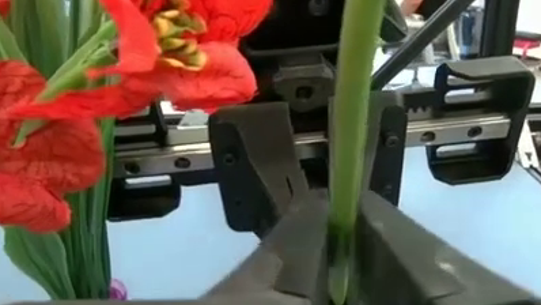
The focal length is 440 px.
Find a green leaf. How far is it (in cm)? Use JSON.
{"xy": [33, 251], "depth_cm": 13.4}
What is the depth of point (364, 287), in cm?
9.3
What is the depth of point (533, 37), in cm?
409.0
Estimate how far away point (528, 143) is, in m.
0.569
